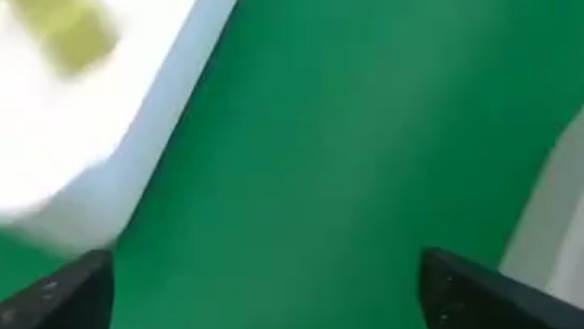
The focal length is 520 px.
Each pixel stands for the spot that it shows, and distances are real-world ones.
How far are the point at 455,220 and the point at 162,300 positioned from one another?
0.126 m

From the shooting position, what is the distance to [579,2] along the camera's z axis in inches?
10.61

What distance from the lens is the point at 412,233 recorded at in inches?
8.82

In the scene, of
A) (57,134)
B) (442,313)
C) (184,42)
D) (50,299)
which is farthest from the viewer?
(57,134)

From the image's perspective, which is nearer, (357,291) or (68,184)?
(68,184)

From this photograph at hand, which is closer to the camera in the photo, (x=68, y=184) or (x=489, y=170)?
(x=68, y=184)

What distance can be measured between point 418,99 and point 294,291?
10.5 centimetres

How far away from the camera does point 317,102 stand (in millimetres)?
246

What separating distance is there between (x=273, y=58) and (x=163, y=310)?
12.8 cm

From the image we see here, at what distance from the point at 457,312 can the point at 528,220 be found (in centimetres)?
14.1

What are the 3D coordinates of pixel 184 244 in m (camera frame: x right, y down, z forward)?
(-0.046, 0.034, 0.218)

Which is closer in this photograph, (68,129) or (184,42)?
(184,42)

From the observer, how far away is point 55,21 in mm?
236

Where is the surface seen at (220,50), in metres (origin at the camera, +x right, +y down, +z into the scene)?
(-0.036, -0.055, 0.256)

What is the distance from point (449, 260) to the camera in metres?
0.101

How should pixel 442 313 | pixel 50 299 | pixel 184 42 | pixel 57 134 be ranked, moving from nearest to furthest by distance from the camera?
pixel 50 299, pixel 442 313, pixel 184 42, pixel 57 134

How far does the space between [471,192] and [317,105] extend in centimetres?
7.6

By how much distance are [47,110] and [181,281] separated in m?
0.106

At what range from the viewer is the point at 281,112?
0.244 m

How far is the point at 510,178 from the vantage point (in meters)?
0.235

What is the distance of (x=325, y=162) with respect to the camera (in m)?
0.235

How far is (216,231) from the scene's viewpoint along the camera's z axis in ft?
0.725

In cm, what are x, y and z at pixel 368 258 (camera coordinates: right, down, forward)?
(3.1, 3.9, 21.9)
